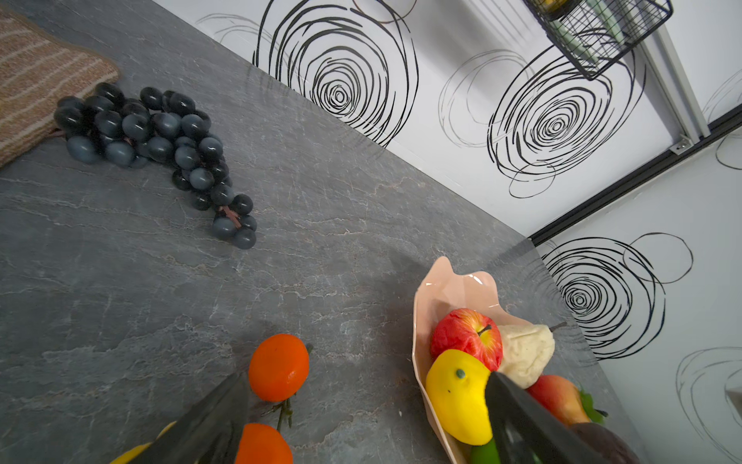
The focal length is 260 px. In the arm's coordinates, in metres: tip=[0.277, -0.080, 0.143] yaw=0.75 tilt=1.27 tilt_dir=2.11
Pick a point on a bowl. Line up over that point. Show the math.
Bowl: pixel (446, 290)
Spot straight below the gripper: (269, 430)
Offset right in the image ≈ 0.198 m
Offset up in the image ≈ 0.153 m
Image right, in the arm's axes = (cos(yaw), sin(yaw)) = (cos(0.75), sin(0.75)) = (0.732, 0.682)
Image up, in the arm's axes = (-sin(yaw), cos(yaw)) = (-0.682, 0.732)
Move = offset right * image right + offset up * image up = 0.198 * (0.732, 0.682) + 0.153 * (-0.682, 0.732) = (0.041, 0.247) m
New position = tip + move = (0.277, -0.080) + (0.041, 0.247) = (0.318, 0.167) m
Length of the move = sqrt(0.041^2 + 0.247^2) = 0.250 m
Lined up already (within 0.02 m)? 0.250 >= 0.02, so no
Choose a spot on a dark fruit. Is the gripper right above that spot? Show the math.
Dark fruit: pixel (240, 205)
Spot straight below the gripper: (269, 430)
Offset right in the image ≈ -0.064 m
Offset up in the image ≈ 0.157 m
Image right, in the arm's axes = (cos(yaw), sin(yaw)) = (cos(0.75), sin(0.75)) = (0.732, 0.682)
Image up, in the arm's axes = (-sin(yaw), cos(yaw)) = (-0.682, 0.732)
Move = offset right * image right + offset up * image up = -0.064 * (0.732, 0.682) + 0.157 * (-0.682, 0.732) = (-0.154, 0.071) m
New position = tip + move = (0.277, -0.080) + (-0.154, 0.071) = (0.123, -0.009) m
Length of the move = sqrt((-0.154)^2 + 0.071^2) = 0.170 m
Lined up (within 0.02 m)? 0.170 >= 0.02, so no
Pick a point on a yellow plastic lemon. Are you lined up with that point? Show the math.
Yellow plastic lemon: pixel (457, 377)
Spot straight below the gripper: (269, 430)
Offset right in the image ≈ 0.128 m
Offset up in the image ≈ 0.034 m
Image right, in the arm's axes = (cos(yaw), sin(yaw)) = (cos(0.75), sin(0.75)) = (0.732, 0.682)
Image up, in the arm's axes = (-sin(yaw), cos(yaw)) = (-0.682, 0.732)
Move = offset right * image right + offset up * image up = 0.128 * (0.732, 0.682) + 0.034 * (-0.682, 0.732) = (0.071, 0.112) m
New position = tip + move = (0.277, -0.080) + (0.071, 0.112) = (0.348, 0.032) m
Length of the move = sqrt(0.071^2 + 0.112^2) = 0.133 m
Lined up (within 0.02 m)? 0.133 >= 0.02, so no
